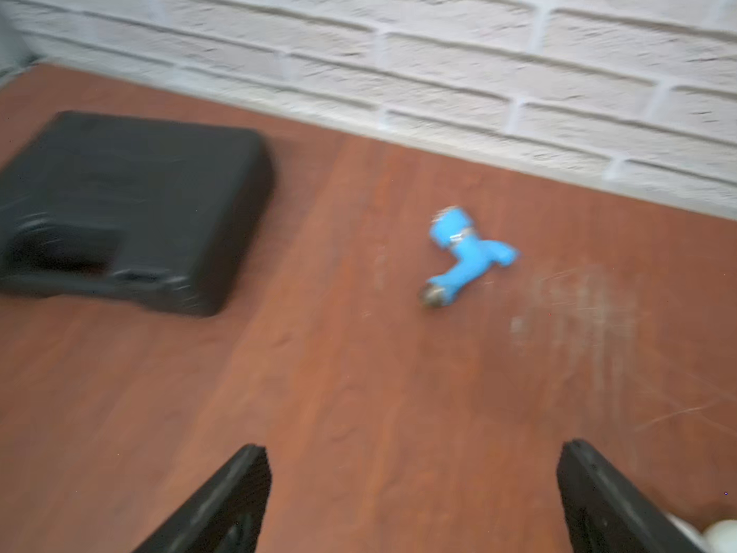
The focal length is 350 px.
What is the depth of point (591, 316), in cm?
34.7
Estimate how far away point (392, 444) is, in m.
0.28
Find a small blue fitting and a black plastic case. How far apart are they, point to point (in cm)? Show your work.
Small blue fitting: at (452, 232), depth ≈ 36.5 cm
Black plastic case: at (120, 210), depth ≈ 30.2 cm
Difference in the image plane ≈ 29.0 cm
Depth difference = 36.5 - 30.2 = 6.3 cm
Straight-line distance = sqrt(difference in the image plane^2 + depth difference^2) = sqrt(29.0^2 + 6.3^2) = 29.7 cm
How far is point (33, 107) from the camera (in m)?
0.48
